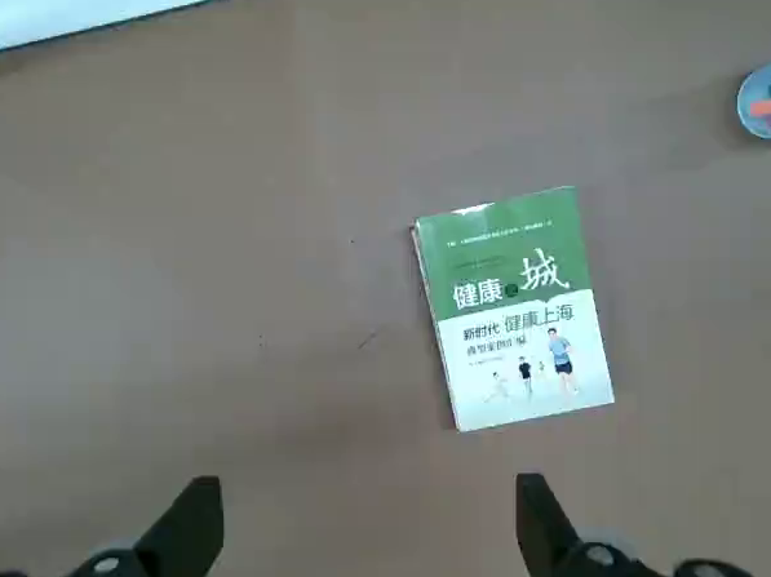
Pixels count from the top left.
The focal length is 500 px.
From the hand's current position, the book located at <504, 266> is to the right.
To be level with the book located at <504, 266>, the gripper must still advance 39 cm.
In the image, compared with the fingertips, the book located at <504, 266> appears higher.
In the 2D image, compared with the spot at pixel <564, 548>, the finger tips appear higher.
